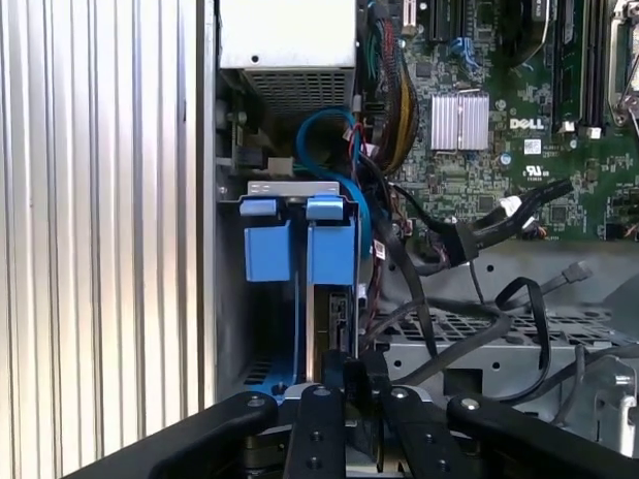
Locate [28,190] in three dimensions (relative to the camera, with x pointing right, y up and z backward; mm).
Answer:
(-265, 45, -367)

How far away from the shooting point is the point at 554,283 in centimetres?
32.1

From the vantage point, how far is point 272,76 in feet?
0.636

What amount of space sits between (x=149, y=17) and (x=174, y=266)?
0.222 m

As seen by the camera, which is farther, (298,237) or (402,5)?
(402,5)

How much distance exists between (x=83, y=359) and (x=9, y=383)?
0.250 feet

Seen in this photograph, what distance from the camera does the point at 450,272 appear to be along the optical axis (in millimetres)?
340

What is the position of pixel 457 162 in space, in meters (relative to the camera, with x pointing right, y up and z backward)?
(0.110, 0.061, -0.324)

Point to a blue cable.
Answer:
(301, 142)

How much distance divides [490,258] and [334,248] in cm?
20.5

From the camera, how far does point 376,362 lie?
14.7 centimetres

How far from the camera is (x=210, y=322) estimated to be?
192mm

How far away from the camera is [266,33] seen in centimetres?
18.4

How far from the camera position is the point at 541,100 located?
1.041ft

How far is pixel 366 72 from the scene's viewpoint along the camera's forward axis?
308 mm

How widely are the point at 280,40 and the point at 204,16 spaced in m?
0.035

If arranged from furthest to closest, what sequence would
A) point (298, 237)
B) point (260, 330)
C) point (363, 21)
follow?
point (260, 330)
point (363, 21)
point (298, 237)

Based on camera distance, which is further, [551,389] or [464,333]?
[464,333]
